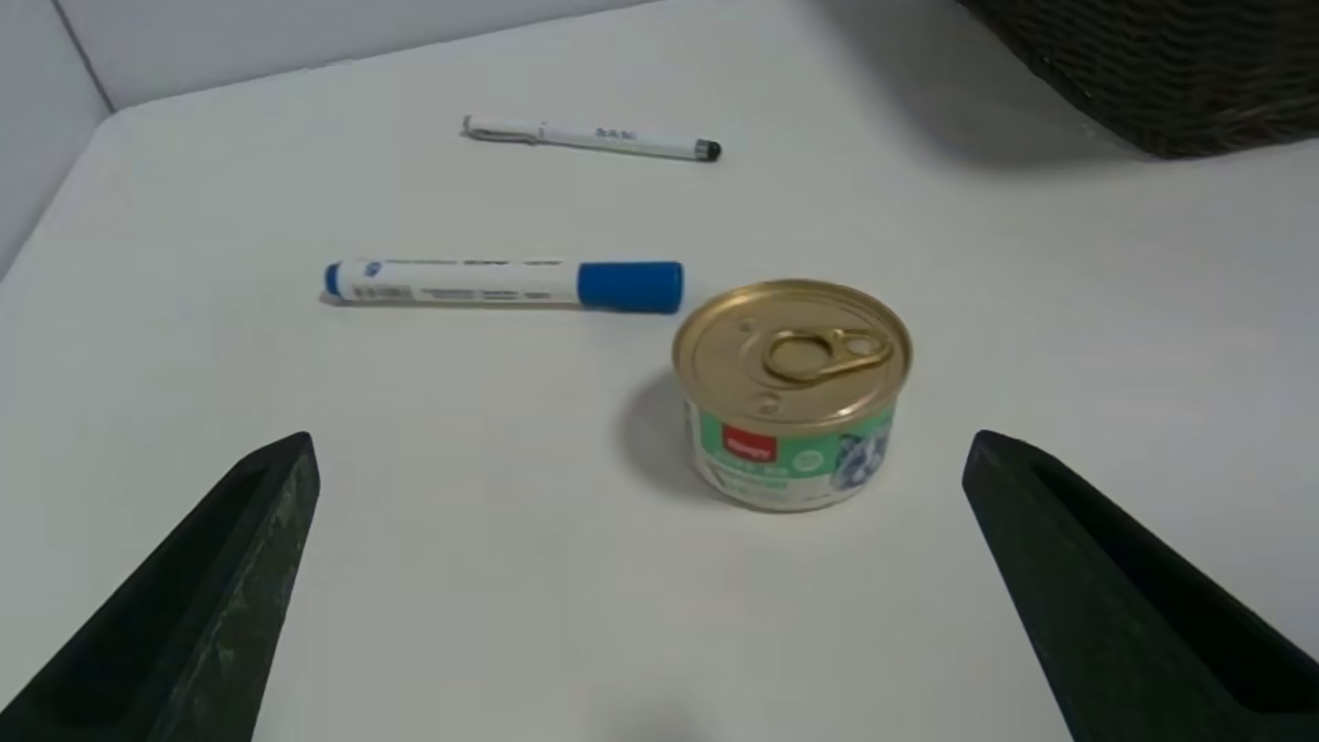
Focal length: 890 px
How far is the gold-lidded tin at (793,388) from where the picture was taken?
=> I'd estimate 24.0 centimeters.
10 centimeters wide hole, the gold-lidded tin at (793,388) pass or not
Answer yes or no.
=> yes
